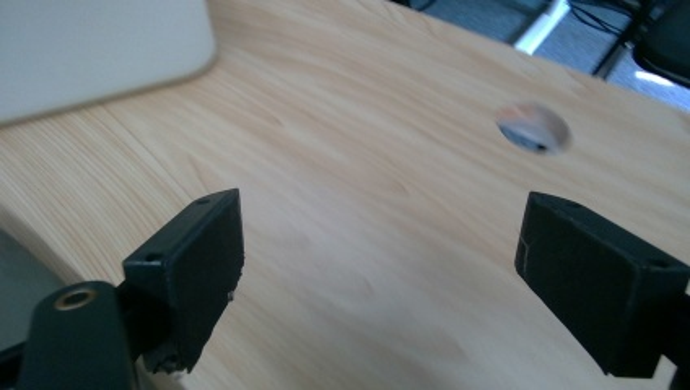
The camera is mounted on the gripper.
Check which of the surface at 30,247 and the surface at 264,348 is farther from the camera. Answer: the surface at 30,247
I want to know how far the surface at 601,324 is from the surface at 183,299. A rough figure will do. Answer: 8 cm
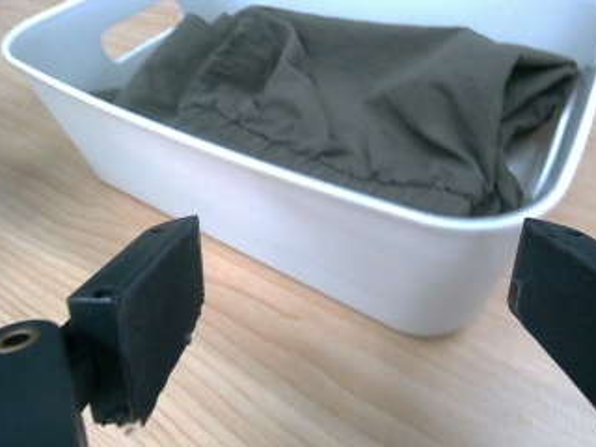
Check which of the surface at 66,25 and the surface at 319,272 is farther from the camera. Answer: the surface at 66,25
I want to know how far the surface at 300,73 is from the surface at 447,308. A rough figure will do. Answer: 18 cm
